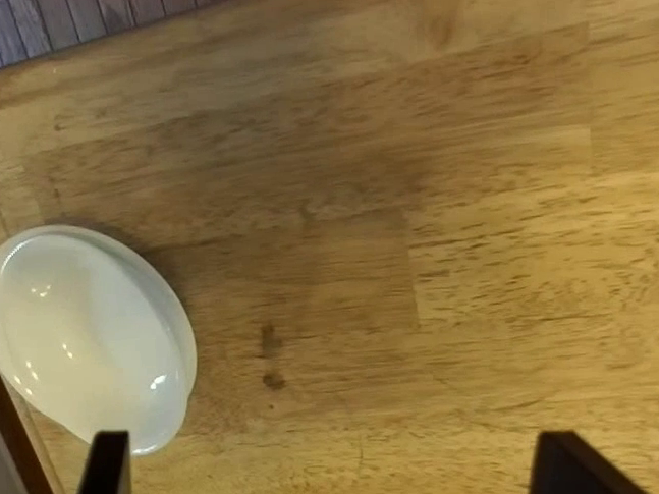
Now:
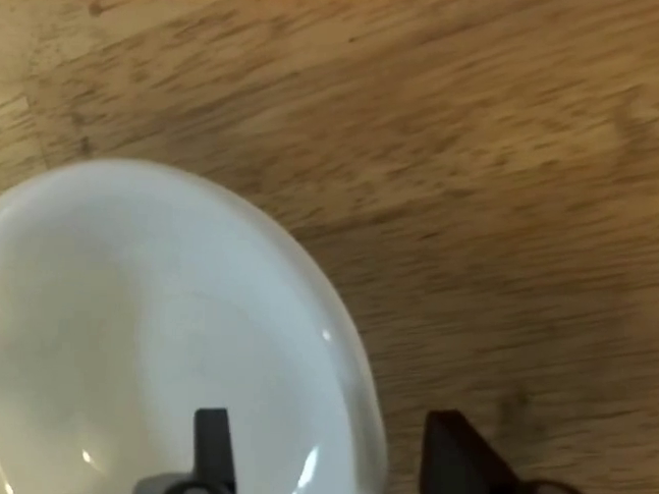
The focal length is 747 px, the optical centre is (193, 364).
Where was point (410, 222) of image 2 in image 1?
[217, 246]
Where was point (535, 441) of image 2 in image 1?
[278, 347]
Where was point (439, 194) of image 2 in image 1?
[228, 234]
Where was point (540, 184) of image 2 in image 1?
[271, 235]
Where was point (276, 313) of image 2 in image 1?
[150, 295]
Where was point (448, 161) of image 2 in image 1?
[231, 220]
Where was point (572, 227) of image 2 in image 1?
[286, 255]
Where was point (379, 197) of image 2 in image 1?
[202, 233]
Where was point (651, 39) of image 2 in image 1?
[312, 178]
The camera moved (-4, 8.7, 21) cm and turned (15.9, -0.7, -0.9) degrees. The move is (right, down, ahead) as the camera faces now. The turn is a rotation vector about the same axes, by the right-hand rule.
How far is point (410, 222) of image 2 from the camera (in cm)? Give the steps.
Same point in image 1: (217, 246)
Lens distortion: small
With the camera's turn undone = (217, 246) rotated by (-15.9, 0.7, 0.9) degrees = (226, 455)
Disparity in y = 455 - 222 = 233 px
Pixels from centre = 455 - 364 = 91 px
Depth = (focal length · move down - pixels from centre · move ahead) / disparity = (747 · 8.7 - 91 · 21) / 233 = (6498.9 - 1911) / 233 = 4587.9 / 233 = 19.7 cm
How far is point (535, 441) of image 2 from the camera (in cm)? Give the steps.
Same point in image 1: (278, 347)
Lens distortion: small
With the camera's turn undone = (278, 347) rotated by (-15.9, 0.7, 0.9) degrees = (289, 560)
Disparity in x = 289 - 535 = -246 px
Pixels from centre = 289 - 193 = 96 px
Depth = (focal length · move right - pixels from centre · move ahead) / disparity = (747 · (-4) - 96 · 21) / (-246) = (-2988 - 2016) / (-246) = -5004 / (-246) = 20.3 cm
